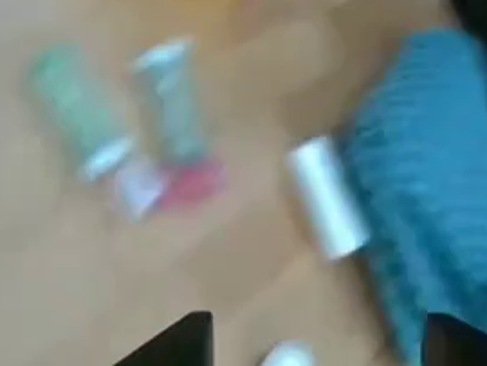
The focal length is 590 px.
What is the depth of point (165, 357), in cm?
8.3
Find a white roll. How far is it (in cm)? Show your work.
Location: (329, 197)
Opposite edges: (305, 143), (350, 254)
Apparent size = sqrt((350 - 305)**2 + (254 - 143)**2) = 120 px
Actual size ~ 8.3 cm
Depth = focal length * actual size / apparent size = 590 * 8.3 / 120 = 40.8 cm
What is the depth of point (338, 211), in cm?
40.3
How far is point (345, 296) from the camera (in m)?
0.438
